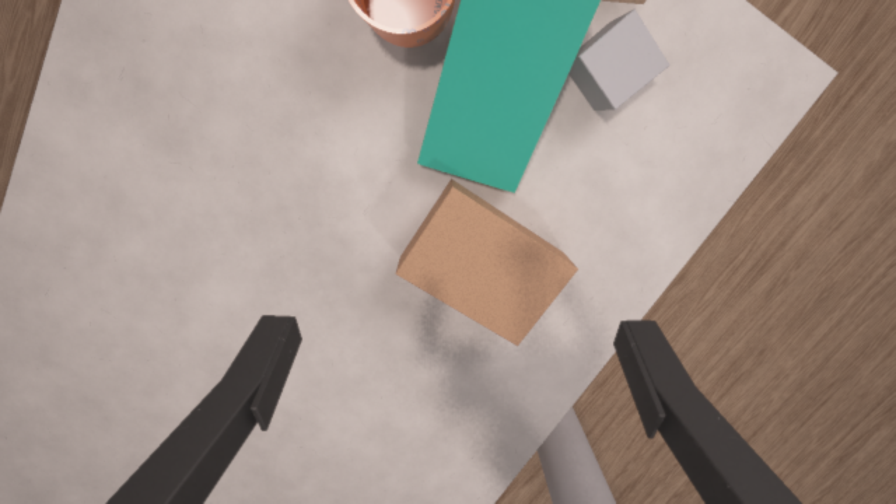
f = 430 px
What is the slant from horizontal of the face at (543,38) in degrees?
20 deg
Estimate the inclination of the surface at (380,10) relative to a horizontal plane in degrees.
0 deg
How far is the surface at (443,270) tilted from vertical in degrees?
90 deg
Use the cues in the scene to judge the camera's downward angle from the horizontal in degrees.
72 deg
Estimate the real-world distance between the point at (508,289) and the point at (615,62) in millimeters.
226 mm
